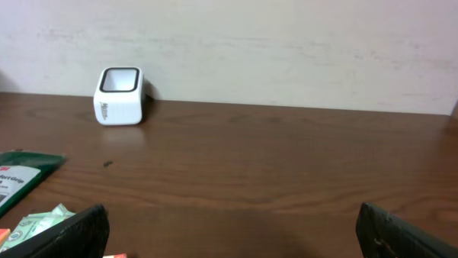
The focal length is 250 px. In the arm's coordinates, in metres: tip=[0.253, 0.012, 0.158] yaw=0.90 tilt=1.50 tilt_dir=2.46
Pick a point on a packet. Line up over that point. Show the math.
Packet: pixel (18, 169)
Going straight down, the gripper lands: below the picture
Gap right in the picture ≈ -0.297 m
Gap up in the picture ≈ 0.215 m
Picture right, in the arm's axes = (cos(yaw), sin(yaw)) = (cos(0.90), sin(0.90)) = (0.622, 0.783)
Picture up, in the arm's axes = (-sin(yaw), cos(yaw)) = (-0.783, 0.622)
Move = gap right × picture right + gap up × picture up = -0.297 × (0.622, 0.783) + 0.215 × (-0.783, 0.622) = (-0.353, -0.099) m
Target = tip + move = (0.253, 0.012) + (-0.353, -0.099) = (-0.100, -0.087) m
Distance to move = √((-0.353)² + (-0.099)²) = 0.367 m
Lined up before moving (within 0.02 m)? 0.367 ≥ 0.02, so no
